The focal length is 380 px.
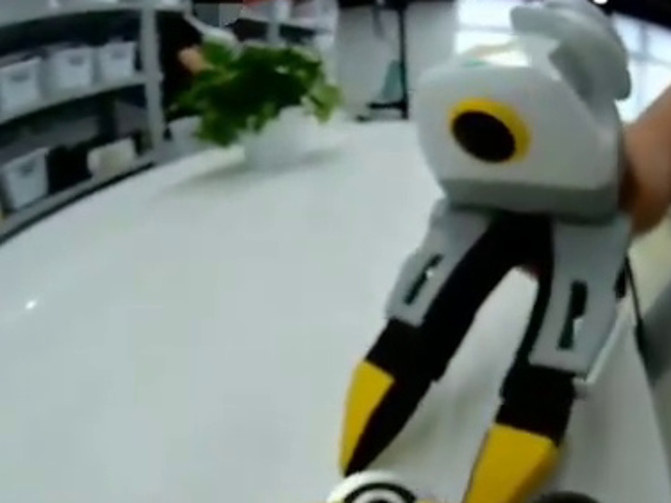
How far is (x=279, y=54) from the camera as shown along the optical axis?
710 mm

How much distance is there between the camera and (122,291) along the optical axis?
0.332 meters

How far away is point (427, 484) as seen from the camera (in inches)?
5.21

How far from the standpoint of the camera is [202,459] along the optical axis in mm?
154

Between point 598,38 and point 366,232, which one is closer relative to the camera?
point 598,38

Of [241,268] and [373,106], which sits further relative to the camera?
[373,106]

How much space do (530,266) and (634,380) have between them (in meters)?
0.112

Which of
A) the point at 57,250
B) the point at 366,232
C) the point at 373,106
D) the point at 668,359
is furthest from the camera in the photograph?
the point at 373,106

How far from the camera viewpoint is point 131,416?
0.595 feet

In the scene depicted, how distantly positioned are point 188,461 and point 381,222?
0.325 m

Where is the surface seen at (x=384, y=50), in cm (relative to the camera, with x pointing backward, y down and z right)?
(-402.8, -240.6, 50.5)

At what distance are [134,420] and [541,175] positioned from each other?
0.229 m

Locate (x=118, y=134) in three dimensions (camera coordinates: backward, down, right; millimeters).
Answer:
(-2364, -921, -1570)

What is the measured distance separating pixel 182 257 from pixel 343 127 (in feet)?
4.148

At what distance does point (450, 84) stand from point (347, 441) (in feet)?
0.454

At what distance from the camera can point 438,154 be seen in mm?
136

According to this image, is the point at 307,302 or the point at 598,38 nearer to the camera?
the point at 598,38

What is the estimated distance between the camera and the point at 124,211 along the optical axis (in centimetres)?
66.5

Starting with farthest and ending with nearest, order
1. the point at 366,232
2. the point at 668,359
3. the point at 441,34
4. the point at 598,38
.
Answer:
1. the point at 441,34
2. the point at 366,232
3. the point at 668,359
4. the point at 598,38

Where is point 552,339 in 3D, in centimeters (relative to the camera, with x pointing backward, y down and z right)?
(-10.7, 2.7, 7.1)

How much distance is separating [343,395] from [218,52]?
804mm

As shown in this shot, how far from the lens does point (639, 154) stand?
0.143 m

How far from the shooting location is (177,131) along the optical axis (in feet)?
3.994
